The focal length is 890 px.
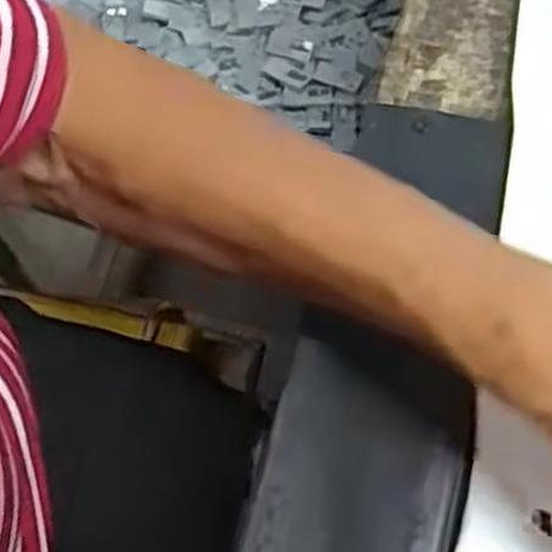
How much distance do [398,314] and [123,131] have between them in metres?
0.093

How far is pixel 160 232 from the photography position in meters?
0.267

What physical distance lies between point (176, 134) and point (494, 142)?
134 millimetres

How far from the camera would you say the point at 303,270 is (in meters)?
0.237

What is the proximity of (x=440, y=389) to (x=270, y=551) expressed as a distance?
6.8 cm

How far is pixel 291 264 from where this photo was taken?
9.41 inches

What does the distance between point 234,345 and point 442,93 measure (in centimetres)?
24.8

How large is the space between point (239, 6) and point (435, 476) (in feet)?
1.252

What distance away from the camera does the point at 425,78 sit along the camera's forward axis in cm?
34.0

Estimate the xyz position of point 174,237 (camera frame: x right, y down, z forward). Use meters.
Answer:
(-0.031, -0.012, 0.265)

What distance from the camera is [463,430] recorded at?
0.864 feet

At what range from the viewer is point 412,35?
351 millimetres

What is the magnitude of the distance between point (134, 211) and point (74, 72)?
0.145ft

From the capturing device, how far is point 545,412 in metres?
0.204

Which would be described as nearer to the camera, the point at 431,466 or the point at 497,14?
the point at 431,466

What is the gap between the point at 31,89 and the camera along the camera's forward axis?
0.244 meters

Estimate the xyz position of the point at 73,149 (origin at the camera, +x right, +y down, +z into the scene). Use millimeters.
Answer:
(-59, -37, 257)

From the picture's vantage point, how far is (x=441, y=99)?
33.4 cm

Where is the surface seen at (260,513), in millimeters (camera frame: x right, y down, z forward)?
(-5, 69, 262)

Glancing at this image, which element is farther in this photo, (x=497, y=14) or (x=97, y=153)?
(x=497, y=14)
